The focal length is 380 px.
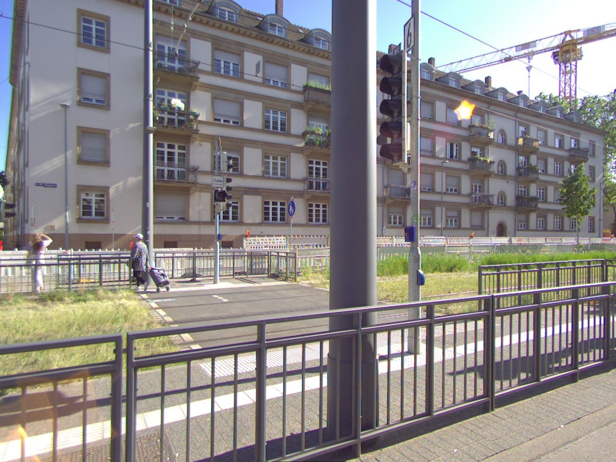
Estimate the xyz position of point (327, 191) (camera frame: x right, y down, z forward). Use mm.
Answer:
(137, -271, 2730)

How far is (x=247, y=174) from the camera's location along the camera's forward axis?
26.1 meters

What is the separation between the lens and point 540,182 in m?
44.3

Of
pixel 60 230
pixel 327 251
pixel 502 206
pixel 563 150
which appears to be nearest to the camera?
pixel 327 251

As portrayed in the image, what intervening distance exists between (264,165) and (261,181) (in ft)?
4.72

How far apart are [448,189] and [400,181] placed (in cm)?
633

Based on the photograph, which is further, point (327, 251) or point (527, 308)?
point (527, 308)

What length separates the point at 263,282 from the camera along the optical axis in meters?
11.9

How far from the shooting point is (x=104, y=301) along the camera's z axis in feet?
26.8

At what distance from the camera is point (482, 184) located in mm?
39108

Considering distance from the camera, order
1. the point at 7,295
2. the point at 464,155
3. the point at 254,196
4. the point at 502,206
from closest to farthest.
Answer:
the point at 7,295 < the point at 254,196 < the point at 464,155 < the point at 502,206

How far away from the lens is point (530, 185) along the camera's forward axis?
43.4 meters

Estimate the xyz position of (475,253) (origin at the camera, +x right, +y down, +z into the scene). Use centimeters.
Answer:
(887, 115, 2010)

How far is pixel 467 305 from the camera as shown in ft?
24.4

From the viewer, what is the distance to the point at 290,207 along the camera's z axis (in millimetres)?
14329

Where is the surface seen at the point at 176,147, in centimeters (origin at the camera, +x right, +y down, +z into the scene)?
(-833, -508, 2400)

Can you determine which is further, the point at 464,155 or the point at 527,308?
the point at 464,155

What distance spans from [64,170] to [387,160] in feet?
70.9

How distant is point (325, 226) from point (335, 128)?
0.67 m

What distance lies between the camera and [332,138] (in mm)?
2665

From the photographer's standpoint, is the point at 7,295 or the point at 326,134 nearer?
the point at 326,134

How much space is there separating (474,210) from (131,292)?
119ft

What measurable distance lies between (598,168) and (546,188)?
13.0 meters
